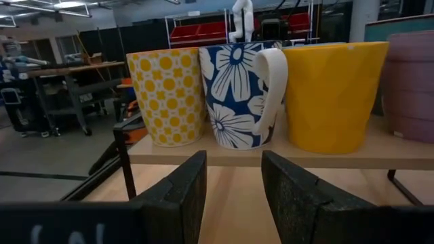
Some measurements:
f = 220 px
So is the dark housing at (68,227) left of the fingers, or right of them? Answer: Left
